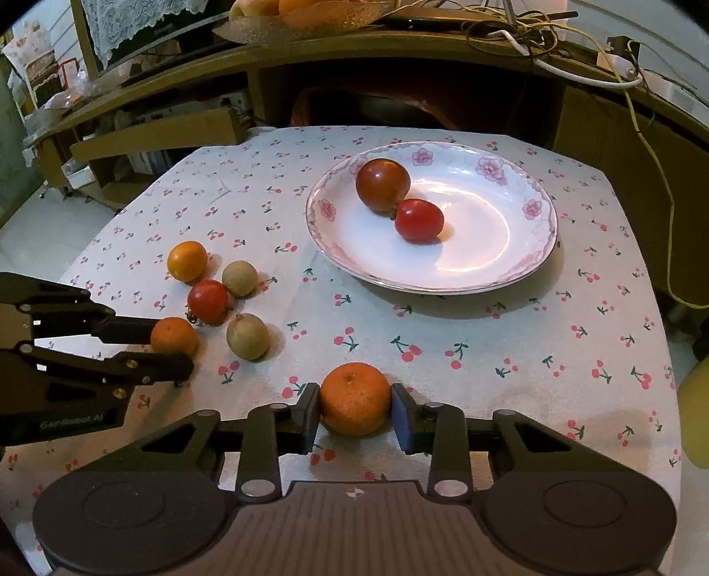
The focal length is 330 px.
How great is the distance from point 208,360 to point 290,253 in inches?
4.03

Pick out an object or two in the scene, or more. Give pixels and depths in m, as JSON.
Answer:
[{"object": "white flowered plate", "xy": [482, 252], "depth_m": 0.214}]

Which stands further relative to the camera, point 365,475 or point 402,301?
point 402,301

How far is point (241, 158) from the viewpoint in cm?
36.7

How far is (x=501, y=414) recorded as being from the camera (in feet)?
0.282

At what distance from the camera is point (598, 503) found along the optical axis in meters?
0.042

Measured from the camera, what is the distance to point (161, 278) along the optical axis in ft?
0.811

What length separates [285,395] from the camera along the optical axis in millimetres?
176

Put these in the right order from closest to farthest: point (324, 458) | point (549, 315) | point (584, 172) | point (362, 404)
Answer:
point (362, 404) → point (324, 458) → point (549, 315) → point (584, 172)

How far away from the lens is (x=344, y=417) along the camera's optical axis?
0.416ft

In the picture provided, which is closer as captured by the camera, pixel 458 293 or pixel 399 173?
pixel 458 293

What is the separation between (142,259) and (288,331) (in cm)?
18.8

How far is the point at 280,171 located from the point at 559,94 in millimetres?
337

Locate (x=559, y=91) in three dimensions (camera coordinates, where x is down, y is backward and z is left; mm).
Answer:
(-253, -260, -232)

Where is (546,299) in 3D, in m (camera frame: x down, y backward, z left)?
(-0.008, -0.192, -0.125)

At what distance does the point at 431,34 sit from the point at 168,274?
0.372 m

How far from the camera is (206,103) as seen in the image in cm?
39.9

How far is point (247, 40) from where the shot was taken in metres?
0.290
